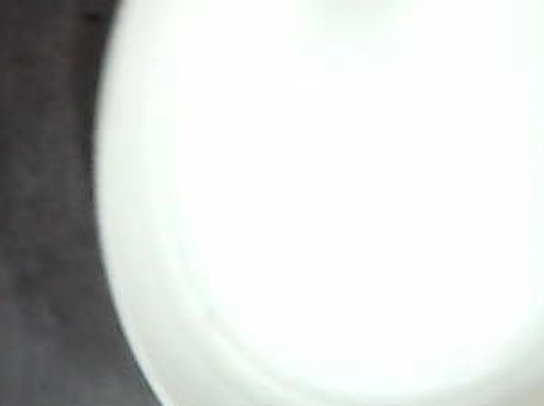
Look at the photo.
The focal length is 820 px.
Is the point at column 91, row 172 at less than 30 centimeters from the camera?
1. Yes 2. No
1.

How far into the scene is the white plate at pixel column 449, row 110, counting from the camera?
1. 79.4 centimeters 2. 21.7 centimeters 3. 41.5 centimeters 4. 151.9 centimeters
2.

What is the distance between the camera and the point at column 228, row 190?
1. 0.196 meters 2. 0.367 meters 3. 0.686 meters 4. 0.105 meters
1.

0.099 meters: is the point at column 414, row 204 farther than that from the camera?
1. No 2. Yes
2.

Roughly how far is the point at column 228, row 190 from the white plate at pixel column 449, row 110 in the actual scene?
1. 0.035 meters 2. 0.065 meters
2.

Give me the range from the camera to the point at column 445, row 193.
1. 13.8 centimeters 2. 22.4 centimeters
2.

